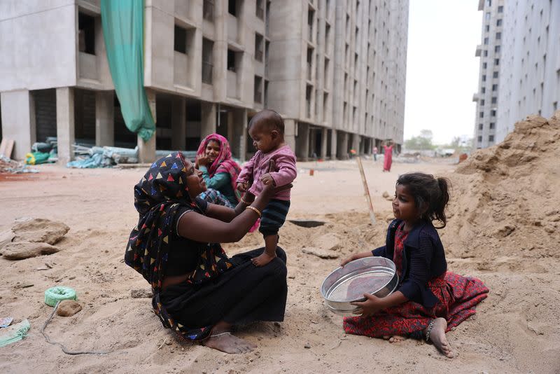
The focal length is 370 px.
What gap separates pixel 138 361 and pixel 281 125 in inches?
68.9

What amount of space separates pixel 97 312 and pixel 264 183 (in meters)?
1.50

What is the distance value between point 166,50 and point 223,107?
6.17 m

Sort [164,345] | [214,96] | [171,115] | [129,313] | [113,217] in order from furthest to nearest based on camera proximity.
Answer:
[171,115]
[214,96]
[113,217]
[129,313]
[164,345]

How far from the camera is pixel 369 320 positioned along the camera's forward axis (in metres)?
2.29

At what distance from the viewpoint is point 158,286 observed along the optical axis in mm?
2119

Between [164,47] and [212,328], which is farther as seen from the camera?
[164,47]

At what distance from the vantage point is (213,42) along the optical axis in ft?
61.3

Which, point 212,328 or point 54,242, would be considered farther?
point 54,242

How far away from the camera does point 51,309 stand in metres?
2.56

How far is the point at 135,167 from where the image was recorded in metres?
14.6

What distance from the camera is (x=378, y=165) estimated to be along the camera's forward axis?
25.8 m

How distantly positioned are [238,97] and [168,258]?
1947 cm

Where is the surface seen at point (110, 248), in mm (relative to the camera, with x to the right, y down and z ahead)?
(-1860, 682, 4113)

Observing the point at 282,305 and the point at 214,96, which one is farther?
the point at 214,96

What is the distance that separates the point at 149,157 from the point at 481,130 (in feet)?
198

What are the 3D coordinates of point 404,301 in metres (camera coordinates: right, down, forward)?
(0.71, 0.65, 2.12)

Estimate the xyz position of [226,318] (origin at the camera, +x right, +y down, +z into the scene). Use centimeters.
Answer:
(-31, 76, 216)

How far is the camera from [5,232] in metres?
4.07

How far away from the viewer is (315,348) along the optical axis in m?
2.12

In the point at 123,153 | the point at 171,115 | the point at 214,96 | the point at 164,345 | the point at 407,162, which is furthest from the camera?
the point at 407,162

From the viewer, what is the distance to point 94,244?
423 centimetres

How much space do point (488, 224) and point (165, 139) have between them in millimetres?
20681
